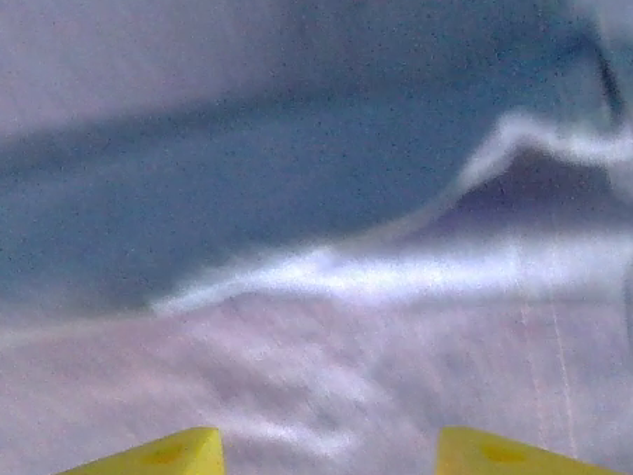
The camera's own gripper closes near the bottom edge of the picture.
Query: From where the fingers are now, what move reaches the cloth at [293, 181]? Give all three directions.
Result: Left 0.7 cm, up 3.5 cm and forward 4.1 cm.
